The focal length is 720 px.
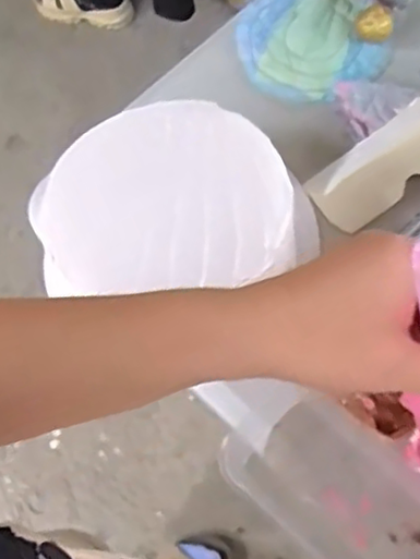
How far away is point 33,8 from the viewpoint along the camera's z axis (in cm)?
170.0

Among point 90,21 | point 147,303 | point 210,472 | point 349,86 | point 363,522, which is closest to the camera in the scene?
point 147,303

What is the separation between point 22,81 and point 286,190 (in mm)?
1291

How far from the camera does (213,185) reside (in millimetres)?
583

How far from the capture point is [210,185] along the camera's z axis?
58.4 cm

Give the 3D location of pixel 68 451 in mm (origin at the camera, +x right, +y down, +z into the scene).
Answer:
(-256, 309, 1331)

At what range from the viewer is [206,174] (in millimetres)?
586

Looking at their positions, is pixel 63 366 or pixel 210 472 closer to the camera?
pixel 63 366

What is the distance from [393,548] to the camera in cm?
54.1

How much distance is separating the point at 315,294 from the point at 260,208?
26.9 centimetres

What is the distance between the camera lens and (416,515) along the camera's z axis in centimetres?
54.6

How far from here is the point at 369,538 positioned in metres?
0.545

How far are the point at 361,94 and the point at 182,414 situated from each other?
2.670ft

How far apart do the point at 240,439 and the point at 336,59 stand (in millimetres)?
387

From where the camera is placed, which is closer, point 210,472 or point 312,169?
point 312,169

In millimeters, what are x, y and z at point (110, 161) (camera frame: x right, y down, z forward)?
(-83, -99, 601)

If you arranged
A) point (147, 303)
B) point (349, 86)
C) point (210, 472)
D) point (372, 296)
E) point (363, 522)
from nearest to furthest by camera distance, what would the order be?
point (372, 296) → point (147, 303) → point (363, 522) → point (349, 86) → point (210, 472)

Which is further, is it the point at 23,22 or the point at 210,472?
the point at 23,22

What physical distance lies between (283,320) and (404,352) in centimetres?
5.2

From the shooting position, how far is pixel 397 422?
1.878ft

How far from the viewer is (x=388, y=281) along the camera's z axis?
11.98 inches

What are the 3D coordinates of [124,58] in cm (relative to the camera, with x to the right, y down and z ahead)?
(-20.7, -54.1, 172.8)

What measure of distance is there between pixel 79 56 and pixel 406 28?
1163 mm
